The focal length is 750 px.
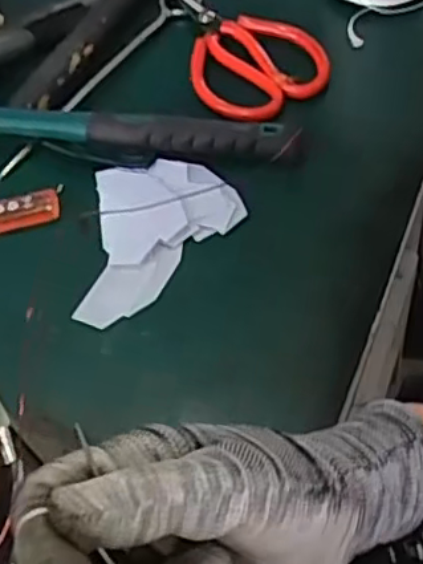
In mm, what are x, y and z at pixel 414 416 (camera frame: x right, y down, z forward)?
(79, 52, 285)

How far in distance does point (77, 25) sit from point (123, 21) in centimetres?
3.4

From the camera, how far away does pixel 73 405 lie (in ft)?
1.414

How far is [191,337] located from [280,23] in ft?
0.875

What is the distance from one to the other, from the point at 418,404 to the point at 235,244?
0.668ft

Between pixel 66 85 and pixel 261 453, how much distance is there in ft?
1.301

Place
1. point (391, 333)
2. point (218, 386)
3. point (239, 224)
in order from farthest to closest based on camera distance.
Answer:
point (391, 333) → point (239, 224) → point (218, 386)

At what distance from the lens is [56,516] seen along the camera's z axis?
216 millimetres

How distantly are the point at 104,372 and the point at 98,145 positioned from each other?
0.530 ft

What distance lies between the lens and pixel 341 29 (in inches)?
22.41

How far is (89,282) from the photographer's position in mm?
465

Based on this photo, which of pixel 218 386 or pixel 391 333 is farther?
pixel 391 333

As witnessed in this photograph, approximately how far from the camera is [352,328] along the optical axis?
1.426 ft

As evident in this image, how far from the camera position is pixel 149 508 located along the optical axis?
0.721 feet

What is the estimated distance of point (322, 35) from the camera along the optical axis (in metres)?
0.567

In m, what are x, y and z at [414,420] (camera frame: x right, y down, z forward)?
(0.078, 0.053, 0.282)

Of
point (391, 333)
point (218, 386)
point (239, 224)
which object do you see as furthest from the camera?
point (391, 333)

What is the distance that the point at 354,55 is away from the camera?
1.842 feet

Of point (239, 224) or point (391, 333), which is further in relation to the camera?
point (391, 333)

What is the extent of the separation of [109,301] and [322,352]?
5.10 inches

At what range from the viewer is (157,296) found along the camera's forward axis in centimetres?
45.5

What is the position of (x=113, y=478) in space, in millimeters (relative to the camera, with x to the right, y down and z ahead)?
(-28, 57, 221)
